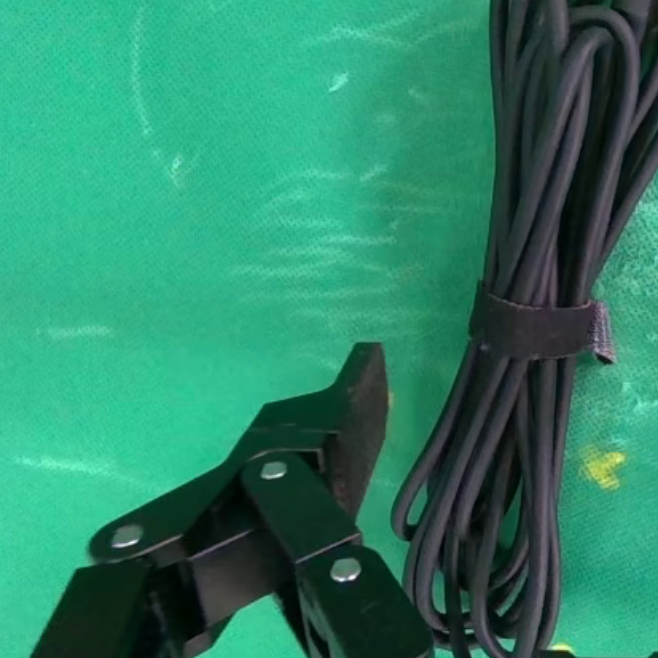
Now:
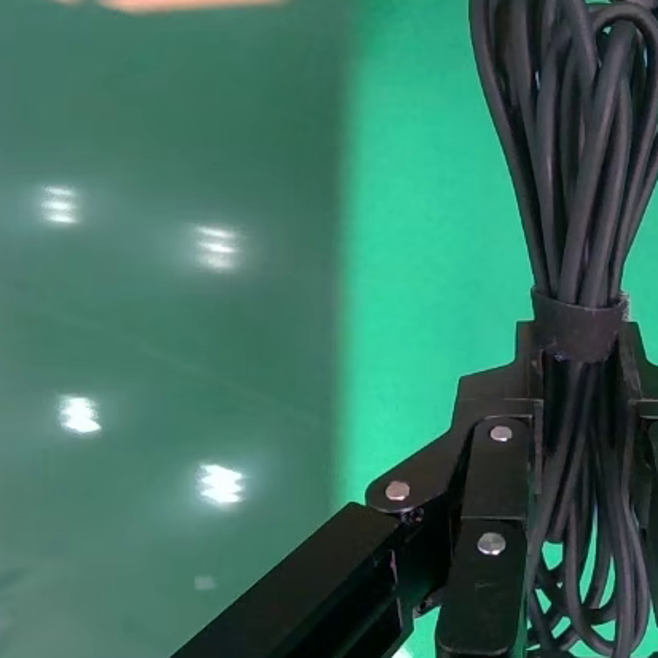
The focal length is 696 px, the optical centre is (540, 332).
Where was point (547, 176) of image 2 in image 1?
moved
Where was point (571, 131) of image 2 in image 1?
moved
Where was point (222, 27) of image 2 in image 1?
out of view
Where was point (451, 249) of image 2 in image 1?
out of view
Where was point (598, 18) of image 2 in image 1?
moved
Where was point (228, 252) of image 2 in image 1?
out of view
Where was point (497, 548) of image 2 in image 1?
on the gripper
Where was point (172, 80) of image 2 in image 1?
out of view
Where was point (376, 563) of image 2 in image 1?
on the gripper
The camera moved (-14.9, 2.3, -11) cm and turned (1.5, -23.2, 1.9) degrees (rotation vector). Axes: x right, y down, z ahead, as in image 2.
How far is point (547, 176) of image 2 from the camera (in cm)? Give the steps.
Match in image 1: it moved, so can't triangulate
Depth by eye ≈ 13.8 cm
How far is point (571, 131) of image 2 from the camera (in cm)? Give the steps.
Match in image 1: it moved, so can't triangulate
Depth by eye ≈ 13.5 cm
